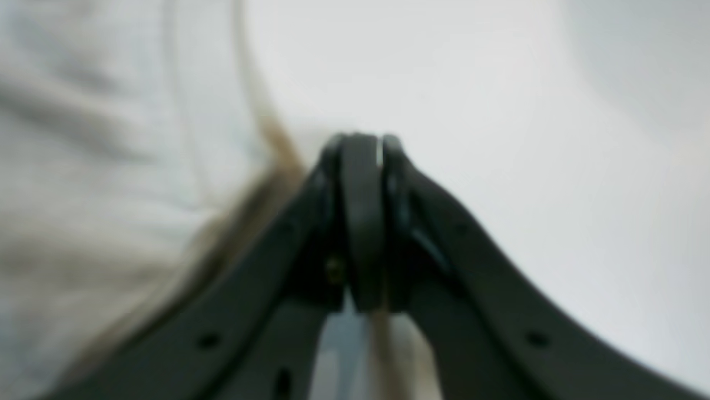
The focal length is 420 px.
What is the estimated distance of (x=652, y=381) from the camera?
1.94 inches

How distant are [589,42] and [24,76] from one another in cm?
16.9

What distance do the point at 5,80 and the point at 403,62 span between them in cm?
11.4

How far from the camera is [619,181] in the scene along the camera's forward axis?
12.0 cm

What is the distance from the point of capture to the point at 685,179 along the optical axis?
0.395ft

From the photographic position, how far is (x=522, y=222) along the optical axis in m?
0.118

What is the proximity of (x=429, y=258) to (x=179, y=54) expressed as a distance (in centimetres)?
9.8

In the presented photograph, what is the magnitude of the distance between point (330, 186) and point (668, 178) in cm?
10.2

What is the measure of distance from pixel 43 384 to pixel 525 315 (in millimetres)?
119

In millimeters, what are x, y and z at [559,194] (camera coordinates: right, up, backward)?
(60, 2, -120)

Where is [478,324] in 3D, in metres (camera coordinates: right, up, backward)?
(0.019, -0.019, -0.064)

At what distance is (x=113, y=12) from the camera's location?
0.131 m

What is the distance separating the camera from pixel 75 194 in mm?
118

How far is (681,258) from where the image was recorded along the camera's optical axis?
11.6cm

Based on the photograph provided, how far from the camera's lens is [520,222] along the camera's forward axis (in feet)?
0.388

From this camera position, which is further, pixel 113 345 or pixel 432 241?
pixel 113 345

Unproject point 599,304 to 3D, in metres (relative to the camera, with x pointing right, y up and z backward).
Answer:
(0.069, -0.029, -0.114)

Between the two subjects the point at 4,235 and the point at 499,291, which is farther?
the point at 4,235

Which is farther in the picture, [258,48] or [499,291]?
[258,48]

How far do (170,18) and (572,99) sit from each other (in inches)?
4.92

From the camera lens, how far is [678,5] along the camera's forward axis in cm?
13.0
